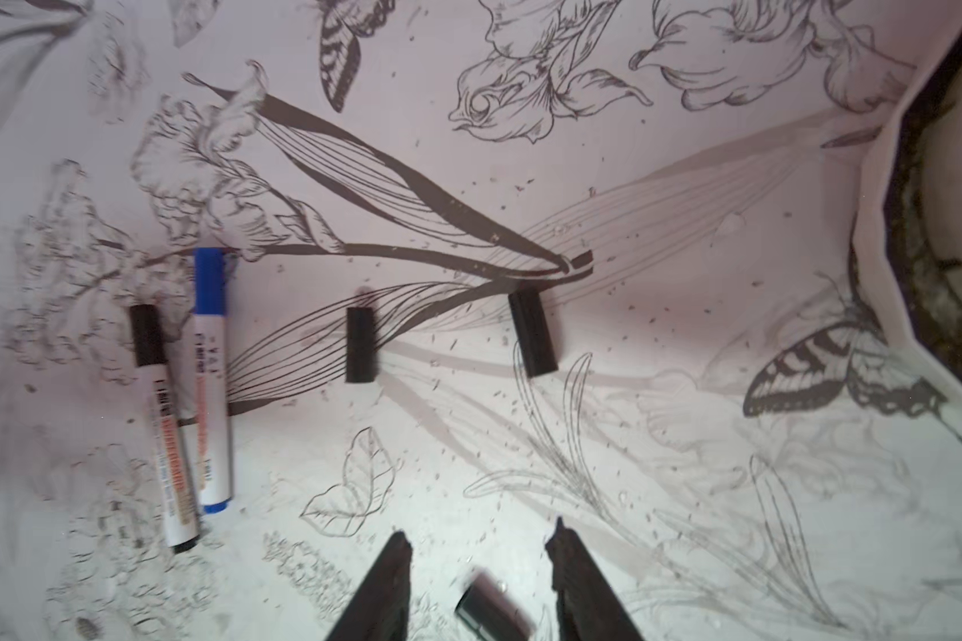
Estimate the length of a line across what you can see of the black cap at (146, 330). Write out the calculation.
True span ≈ 3.3 cm
Edges: (143, 304), (151, 364)
Apparent span = √((151 − 143)² + (364 − 304)²) = 61 px
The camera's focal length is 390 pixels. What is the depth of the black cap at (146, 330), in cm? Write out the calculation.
Depth = focal length × true span ÷ apparent span = 390 × 3.3 ÷ 61 = 21.1 cm
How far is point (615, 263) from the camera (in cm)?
15.9
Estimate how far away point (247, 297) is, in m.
0.215
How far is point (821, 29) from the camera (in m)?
0.136
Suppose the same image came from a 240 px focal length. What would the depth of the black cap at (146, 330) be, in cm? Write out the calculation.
Depth = focal length × true span ÷ apparent span = 240 × 3.3 ÷ 61 = 13.0 cm
